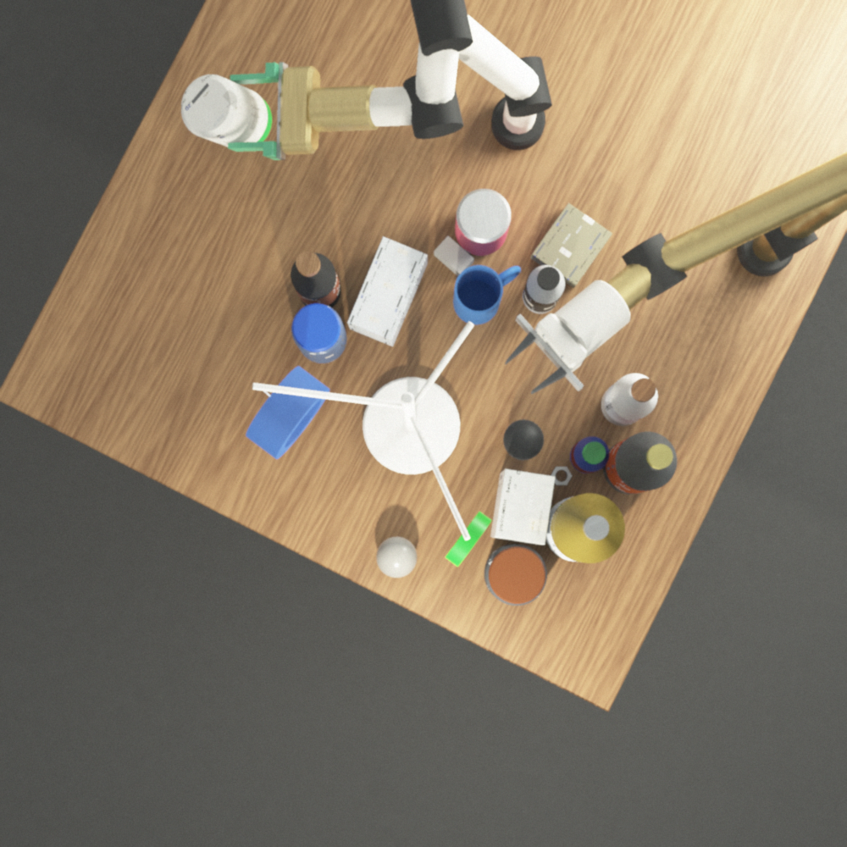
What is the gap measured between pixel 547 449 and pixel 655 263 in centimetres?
39.0

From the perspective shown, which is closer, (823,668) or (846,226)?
(846,226)

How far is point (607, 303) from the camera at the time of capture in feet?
6.381

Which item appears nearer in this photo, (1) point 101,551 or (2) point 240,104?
(2) point 240,104

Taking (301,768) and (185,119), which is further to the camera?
(301,768)

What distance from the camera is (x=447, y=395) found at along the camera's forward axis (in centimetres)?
225.5

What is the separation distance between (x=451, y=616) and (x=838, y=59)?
0.968m

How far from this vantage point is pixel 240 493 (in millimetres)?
2259

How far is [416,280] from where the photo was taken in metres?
2.205

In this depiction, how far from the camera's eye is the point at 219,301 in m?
2.279

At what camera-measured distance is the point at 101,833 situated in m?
3.054

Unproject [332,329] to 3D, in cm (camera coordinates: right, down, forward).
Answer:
(-12.1, -12.5, 214.1)

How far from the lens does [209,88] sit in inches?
74.32

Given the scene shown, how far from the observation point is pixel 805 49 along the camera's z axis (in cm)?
230.3

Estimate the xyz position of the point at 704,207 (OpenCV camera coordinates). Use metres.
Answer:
(0.400, -0.307, 2.286)

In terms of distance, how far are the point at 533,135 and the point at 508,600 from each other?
0.654 m

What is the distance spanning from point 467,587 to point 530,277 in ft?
1.452

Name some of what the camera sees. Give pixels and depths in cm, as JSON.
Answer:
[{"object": "bottle", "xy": [589, 455], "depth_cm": 215.6}]
